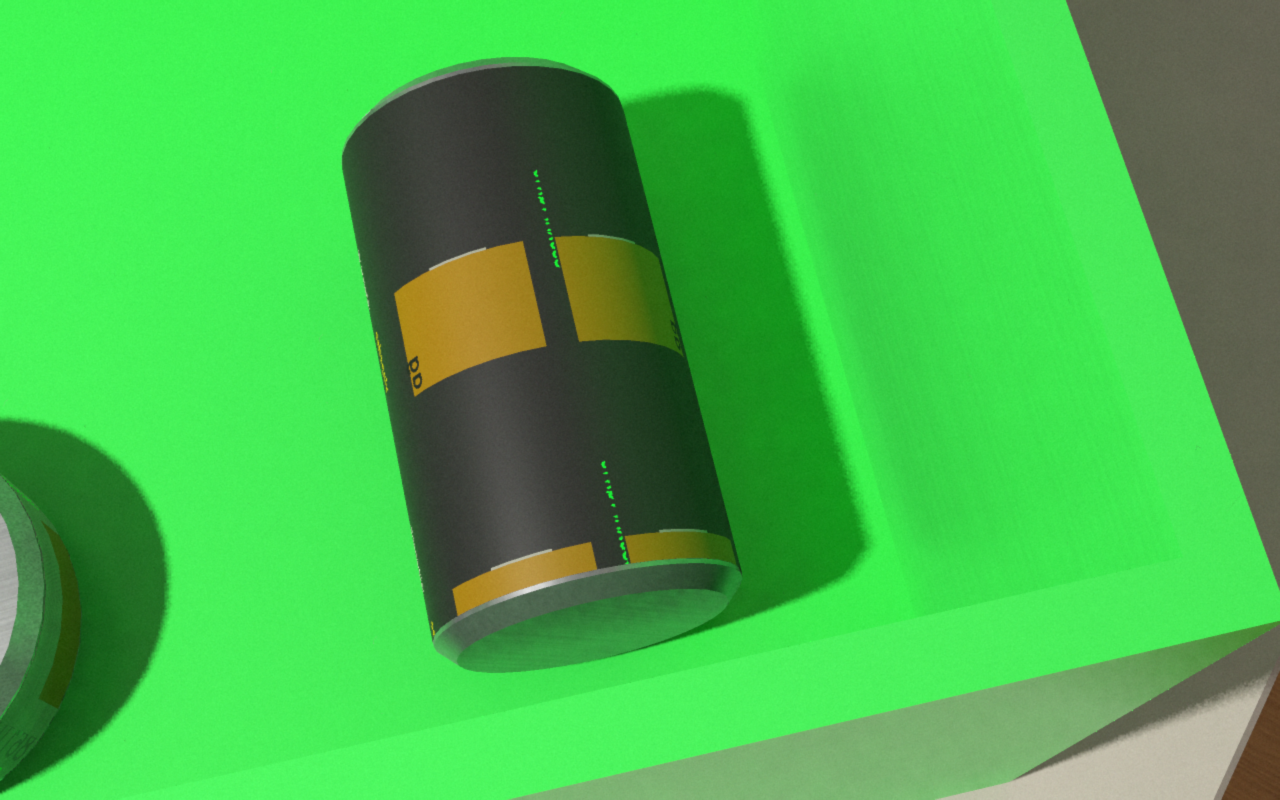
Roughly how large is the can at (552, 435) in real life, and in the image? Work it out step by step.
True size ≈ 13.2 cm
Opposite edges: (477, 60), (597, 658)
Apparent size = √((597 − 477)² + (658 − 60)²) = 610 px
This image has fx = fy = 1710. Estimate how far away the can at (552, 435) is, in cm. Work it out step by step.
Distance from the camera = focal length × true size ÷ apparent size = 1710 × 13.2 ÷ 610 = 37.0 cm
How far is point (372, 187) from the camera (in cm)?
36.8
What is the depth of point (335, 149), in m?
0.430
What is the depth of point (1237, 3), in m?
0.451
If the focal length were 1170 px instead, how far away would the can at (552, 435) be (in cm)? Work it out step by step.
Distance from the camera = focal length × true size ÷ apparent size = 1170 × 13.2 ÷ 610 = 25.3 cm
